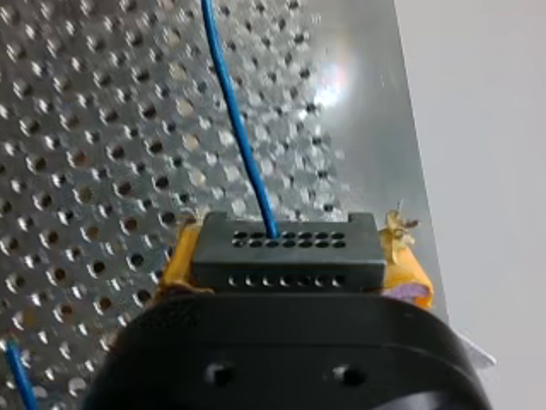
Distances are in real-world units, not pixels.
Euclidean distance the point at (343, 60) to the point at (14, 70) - 184 millimetres
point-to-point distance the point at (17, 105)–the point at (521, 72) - 307 millimetres
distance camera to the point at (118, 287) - 289 millimetres
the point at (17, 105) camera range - 281 millimetres
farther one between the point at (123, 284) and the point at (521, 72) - the point at (521, 72)
